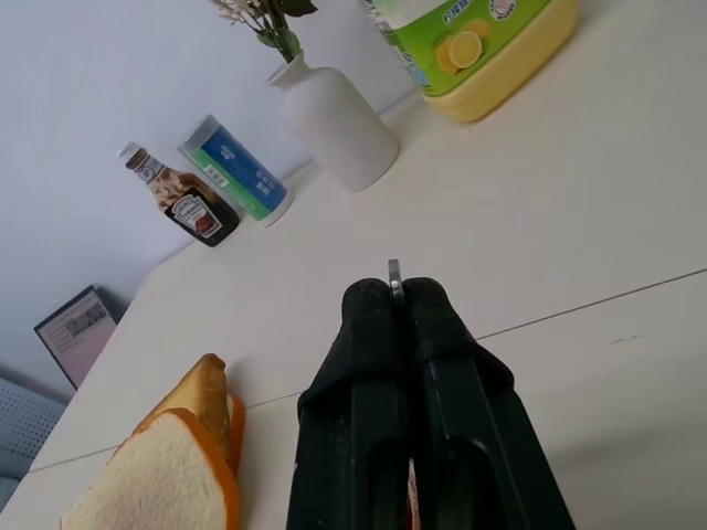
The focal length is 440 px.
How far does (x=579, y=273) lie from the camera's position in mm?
224

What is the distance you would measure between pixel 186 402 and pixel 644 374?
31.3cm

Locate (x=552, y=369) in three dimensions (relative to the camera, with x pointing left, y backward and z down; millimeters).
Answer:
(-95, -201, 48)

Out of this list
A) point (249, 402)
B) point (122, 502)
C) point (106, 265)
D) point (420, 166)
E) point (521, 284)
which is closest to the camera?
point (521, 284)

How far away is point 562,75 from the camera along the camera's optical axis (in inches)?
13.56

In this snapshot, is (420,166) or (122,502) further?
(420,166)

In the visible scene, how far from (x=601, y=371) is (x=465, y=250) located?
12.5cm

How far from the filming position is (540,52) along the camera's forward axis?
1.155 ft

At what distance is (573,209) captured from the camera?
0.832ft

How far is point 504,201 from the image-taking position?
0.297 metres

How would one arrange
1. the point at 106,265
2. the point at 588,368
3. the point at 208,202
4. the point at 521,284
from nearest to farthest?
the point at 588,368, the point at 521,284, the point at 208,202, the point at 106,265

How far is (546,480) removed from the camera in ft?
0.186

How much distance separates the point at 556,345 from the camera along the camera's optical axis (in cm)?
20.8

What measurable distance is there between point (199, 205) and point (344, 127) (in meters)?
0.310

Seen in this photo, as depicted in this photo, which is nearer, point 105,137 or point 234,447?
point 234,447

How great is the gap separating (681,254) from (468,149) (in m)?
0.202

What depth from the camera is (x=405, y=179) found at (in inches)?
16.05

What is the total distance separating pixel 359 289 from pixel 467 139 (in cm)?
32.4

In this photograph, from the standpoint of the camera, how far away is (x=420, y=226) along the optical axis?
345mm

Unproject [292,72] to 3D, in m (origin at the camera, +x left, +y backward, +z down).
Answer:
(0.051, -0.399, -0.179)

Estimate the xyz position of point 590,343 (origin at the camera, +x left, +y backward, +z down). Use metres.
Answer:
(-0.111, -0.197, 0.036)

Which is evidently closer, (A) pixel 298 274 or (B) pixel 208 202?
(A) pixel 298 274

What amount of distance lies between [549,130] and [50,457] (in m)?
0.717
